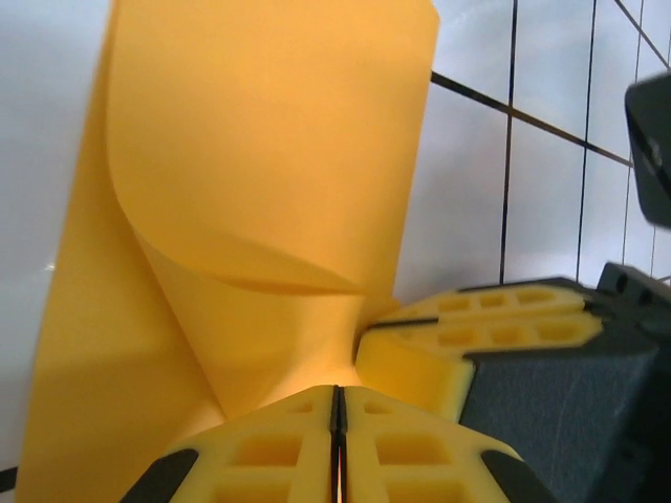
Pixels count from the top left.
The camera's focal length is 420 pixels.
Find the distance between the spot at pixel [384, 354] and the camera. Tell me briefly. It's about 117 mm away.
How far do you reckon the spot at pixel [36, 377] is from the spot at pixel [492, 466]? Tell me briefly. My estimate is 79 mm.
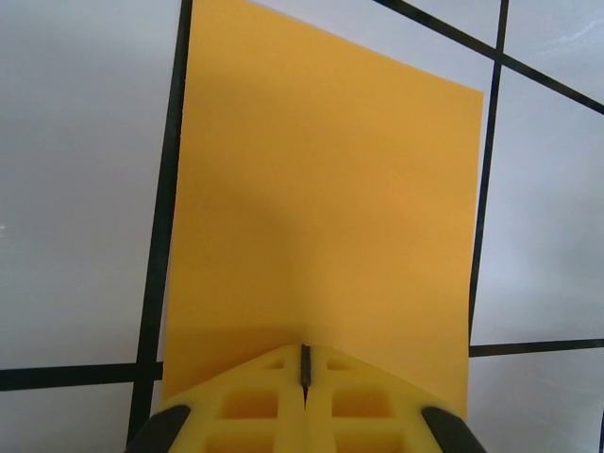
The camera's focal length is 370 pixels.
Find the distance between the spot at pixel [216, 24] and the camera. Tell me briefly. It's about 82 mm away.
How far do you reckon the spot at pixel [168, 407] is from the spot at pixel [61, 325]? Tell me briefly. My estimate is 27 mm.
